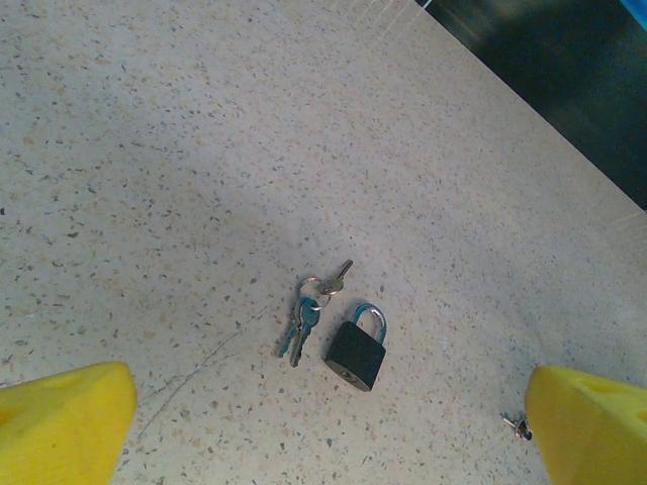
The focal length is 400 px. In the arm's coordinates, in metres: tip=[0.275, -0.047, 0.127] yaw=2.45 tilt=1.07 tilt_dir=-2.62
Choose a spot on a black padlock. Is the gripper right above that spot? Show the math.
Black padlock: at (356, 350)
Where the gripper would land: (189, 415)
Error right in the image ≈ 0.087 m
Error up in the image ≈ 0.039 m
Image right, in the arm's axes = (cos(yaw), sin(yaw)) = (cos(2.45), sin(2.45)) = (-0.770, 0.638)
Image up, in the arm's axes = (-sin(yaw), cos(yaw)) = (-0.638, -0.770)
Move = error right × image right + error up × image up = 0.087 × (-0.770, 0.638) + 0.039 × (-0.638, -0.770) = (-0.092, 0.025) m
Target = tip + move = (0.275, -0.047) + (-0.092, 0.025) = (0.183, -0.022) m
Length of the move = √((-0.092)² + 0.025²) = 0.095 m
Lined up (within 0.02 m)? 0.095 ≥ 0.02, so no
